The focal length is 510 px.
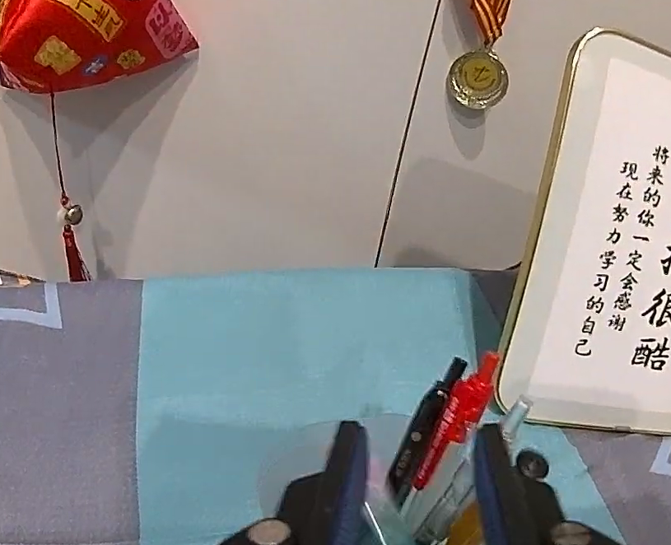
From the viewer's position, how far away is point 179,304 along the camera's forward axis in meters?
0.335

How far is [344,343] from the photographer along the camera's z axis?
0.325 meters

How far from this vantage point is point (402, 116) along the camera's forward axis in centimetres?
52.2

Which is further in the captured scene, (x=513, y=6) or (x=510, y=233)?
(x=510, y=233)

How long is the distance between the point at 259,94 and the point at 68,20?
0.229 metres

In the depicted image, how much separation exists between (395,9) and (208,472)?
42.9 centimetres

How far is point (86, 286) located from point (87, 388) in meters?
0.092

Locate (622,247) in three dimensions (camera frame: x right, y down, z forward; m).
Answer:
(0.163, -0.017, 0.257)

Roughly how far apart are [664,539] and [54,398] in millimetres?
372

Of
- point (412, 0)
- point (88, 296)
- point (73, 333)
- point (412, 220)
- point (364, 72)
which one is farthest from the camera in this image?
point (412, 220)

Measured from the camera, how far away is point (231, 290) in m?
0.354

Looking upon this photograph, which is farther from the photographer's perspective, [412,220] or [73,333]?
[412,220]

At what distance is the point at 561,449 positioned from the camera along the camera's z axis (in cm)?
27.0

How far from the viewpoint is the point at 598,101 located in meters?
0.240

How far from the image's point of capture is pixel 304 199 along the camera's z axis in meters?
0.572

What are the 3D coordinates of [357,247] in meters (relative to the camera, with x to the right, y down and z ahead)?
(0.027, -0.031, 0.628)

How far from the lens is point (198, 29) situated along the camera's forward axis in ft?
1.414
